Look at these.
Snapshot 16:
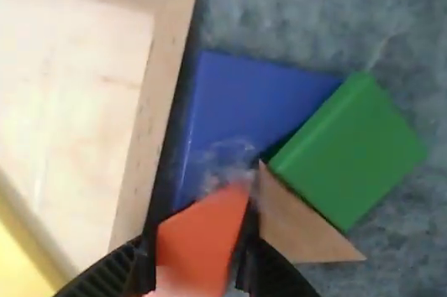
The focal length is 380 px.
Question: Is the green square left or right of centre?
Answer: Right.

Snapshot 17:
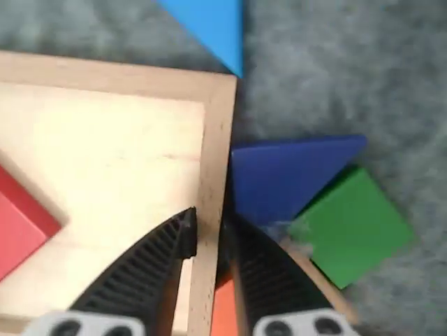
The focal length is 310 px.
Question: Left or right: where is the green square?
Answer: Right.

